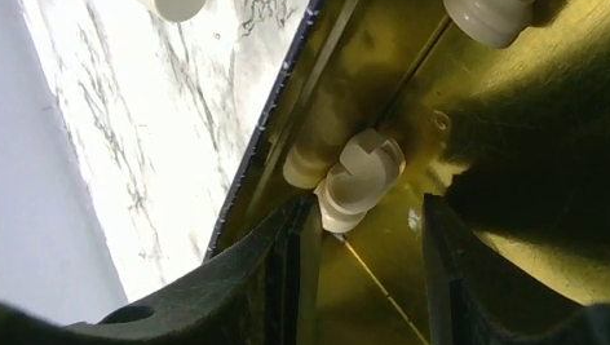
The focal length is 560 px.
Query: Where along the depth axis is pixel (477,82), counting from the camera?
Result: 0.122 m
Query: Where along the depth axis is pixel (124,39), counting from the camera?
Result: 0.285 m
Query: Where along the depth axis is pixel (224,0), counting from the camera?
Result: 0.197 m
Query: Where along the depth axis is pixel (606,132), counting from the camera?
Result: 0.102 m
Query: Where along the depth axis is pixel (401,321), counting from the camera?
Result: 0.186 m
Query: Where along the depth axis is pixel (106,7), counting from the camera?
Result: 0.283 m
